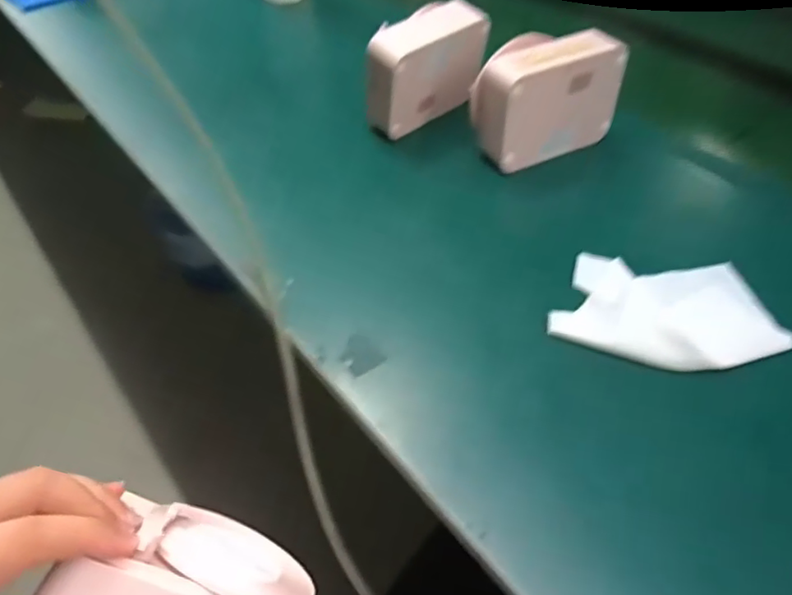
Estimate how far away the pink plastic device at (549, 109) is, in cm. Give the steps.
Endpoints: (470, 100), (617, 100)
True span: about 14.0 cm
Span in pixels = 617 - 470 = 147 px
Focal length: about 560 px
Distance from the camera = focal length * true span / span in pixels = 560 * 14.0 / 147 = 53.3 cm
